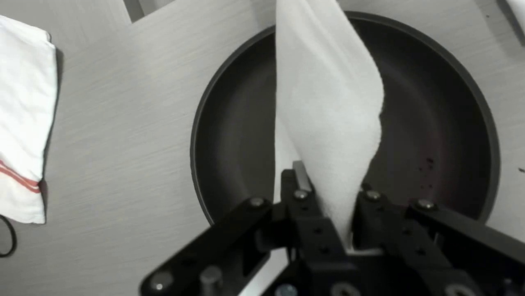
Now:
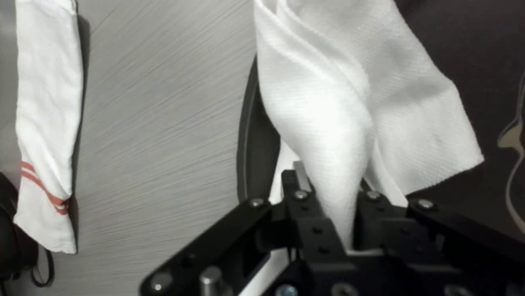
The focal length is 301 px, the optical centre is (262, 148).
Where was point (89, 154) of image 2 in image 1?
[60, 147]
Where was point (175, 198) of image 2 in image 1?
[138, 175]
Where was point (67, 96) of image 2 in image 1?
[41, 103]
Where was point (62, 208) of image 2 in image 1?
[37, 188]
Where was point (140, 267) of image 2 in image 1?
[108, 225]
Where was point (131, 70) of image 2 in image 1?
[102, 90]
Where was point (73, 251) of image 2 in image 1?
[42, 222]
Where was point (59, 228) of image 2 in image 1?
[32, 204]
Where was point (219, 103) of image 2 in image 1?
[171, 117]
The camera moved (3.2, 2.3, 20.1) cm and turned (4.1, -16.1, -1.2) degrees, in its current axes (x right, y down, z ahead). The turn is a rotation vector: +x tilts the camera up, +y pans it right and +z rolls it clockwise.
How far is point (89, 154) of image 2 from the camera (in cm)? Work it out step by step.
Same point in image 1: (60, 147)
Lens distortion: small
Corrected for the turn = (60, 147) rotated by (-4.1, 16.1, 1.2) degrees = (165, 165)
Disparity in x = 165 - 89 = 76 px
Pixels from centre = 165 - 262 = -97 px
Depth = (focal length × move right - pixels from centre × move ahead) / disparity = (301 × 3.2 - (-97) × 20.1) / 76 = (963.2 - (-1949.7)) / 76 = 2912.9 / 76 = 38.3 cm
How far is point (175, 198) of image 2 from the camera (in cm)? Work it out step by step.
Same point in image 1: (138, 175)
Lens distortion: small
Corrected for the turn = (138, 175) rotated by (-4.1, 16.1, 1.2) degrees = (228, 193)
Disparity in x = 228 - 175 = 53 px
Pixels from centre = 228 - 262 = -34 px
Depth = (focal length × move right - pixels from centre × move ahead) / disparity = (301 × 3.2 - (-34) × 20.1) / 53 = (963.2 - (-683.4)) / 53 = 1646.6 / 53 = 31.1 cm
